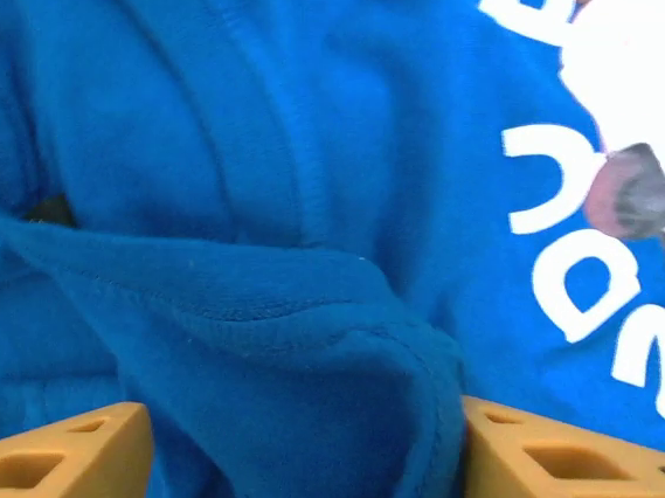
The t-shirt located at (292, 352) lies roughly 2.1 centimeters from the fingertips.
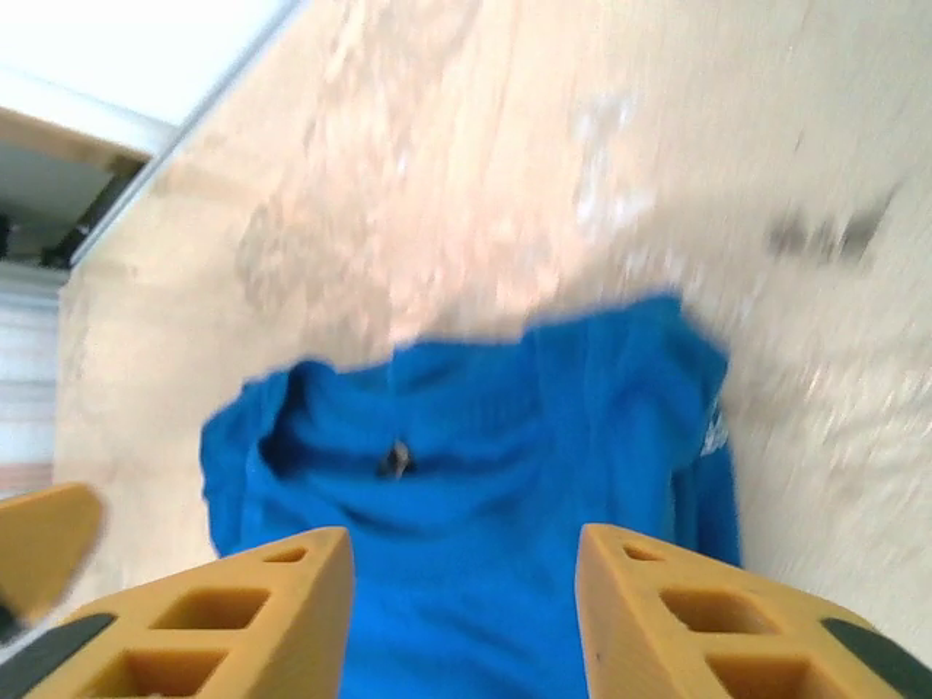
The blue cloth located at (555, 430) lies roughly 7.4 centimeters from the fingertips.
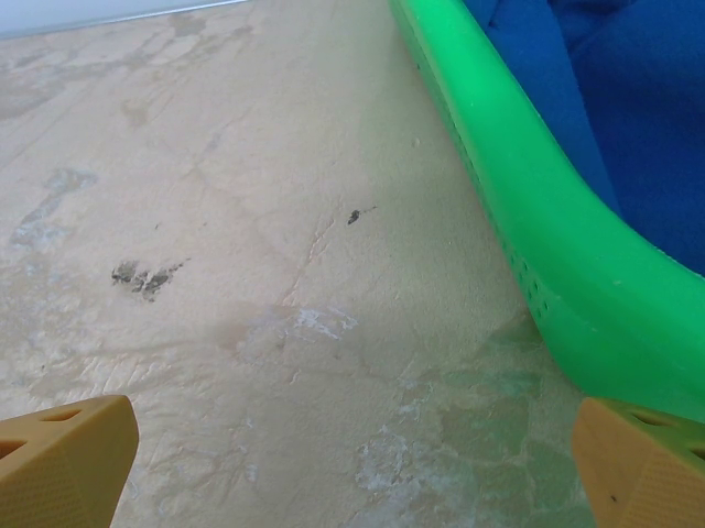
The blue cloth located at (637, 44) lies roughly 15.6 centimeters from the fingertips.
